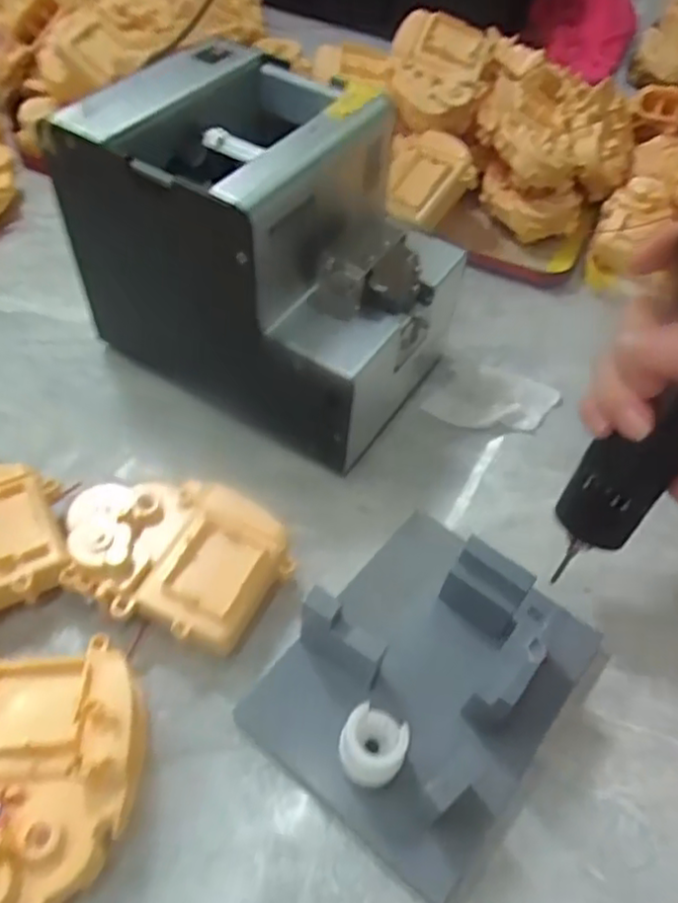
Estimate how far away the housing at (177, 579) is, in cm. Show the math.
Endpoints: (62, 572), (293, 570)
Actual span ≈ 11.0 cm
Span in pixels = √((293 - 62)² + (572 - 570)²) = 231 px
Focal length ≈ 660 px
Depth = focal length · actual span / span in pixels = 660 · 11.0 / 231 = 31.4 cm
